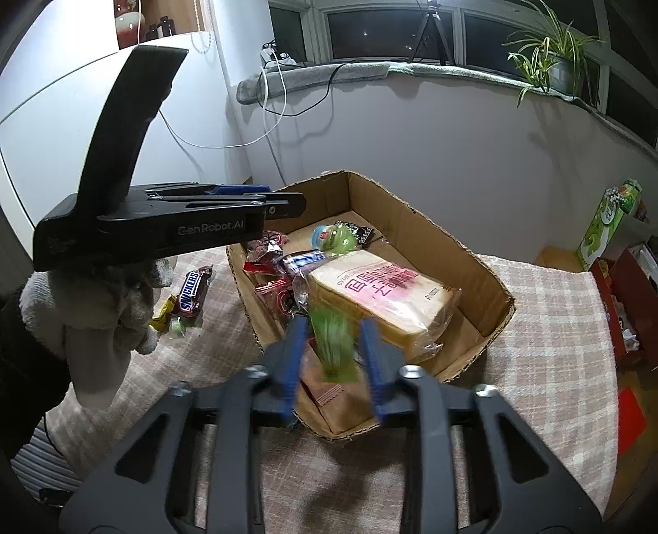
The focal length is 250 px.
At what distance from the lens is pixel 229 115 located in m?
0.610

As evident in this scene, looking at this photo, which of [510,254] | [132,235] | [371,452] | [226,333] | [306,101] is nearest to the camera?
[132,235]

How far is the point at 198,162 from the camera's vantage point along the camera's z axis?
55.8cm

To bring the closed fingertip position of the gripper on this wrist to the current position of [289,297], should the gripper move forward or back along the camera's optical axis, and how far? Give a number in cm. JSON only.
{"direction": "forward", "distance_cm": 8.0}

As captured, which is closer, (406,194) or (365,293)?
(365,293)

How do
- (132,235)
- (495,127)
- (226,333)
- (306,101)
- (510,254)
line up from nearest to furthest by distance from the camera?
1. (132,235)
2. (226,333)
3. (495,127)
4. (306,101)
5. (510,254)

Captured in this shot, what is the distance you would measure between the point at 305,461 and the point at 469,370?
0.148 metres

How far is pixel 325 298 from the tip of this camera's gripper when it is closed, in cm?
5.6

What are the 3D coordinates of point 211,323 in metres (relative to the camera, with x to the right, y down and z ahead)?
(-0.126, 0.067, 0.240)

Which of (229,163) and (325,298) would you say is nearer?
(325,298)

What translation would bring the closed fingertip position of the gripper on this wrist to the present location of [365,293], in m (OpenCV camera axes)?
(0.023, -0.013, 0.043)

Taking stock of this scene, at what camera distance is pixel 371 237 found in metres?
0.290

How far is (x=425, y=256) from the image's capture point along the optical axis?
23.5cm

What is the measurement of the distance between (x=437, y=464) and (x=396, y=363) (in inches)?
1.83

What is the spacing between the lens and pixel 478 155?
1.607 ft

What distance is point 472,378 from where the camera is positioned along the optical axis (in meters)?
0.167

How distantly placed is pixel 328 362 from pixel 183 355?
18.2 centimetres

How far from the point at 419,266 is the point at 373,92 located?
0.454 meters

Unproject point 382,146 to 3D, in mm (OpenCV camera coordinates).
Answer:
(128, -278, 571)

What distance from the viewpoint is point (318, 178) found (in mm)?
299

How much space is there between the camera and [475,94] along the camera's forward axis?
15.55 inches

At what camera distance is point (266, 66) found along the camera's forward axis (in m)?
0.541

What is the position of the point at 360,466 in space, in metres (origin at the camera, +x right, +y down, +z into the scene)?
(0.021, 0.147, 0.134)

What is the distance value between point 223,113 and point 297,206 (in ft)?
2.019

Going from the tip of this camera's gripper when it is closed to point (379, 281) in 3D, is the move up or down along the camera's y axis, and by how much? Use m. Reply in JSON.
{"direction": "up", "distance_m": 0.021}

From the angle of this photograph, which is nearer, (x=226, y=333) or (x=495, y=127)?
(x=226, y=333)

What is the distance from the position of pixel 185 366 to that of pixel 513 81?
0.739 metres
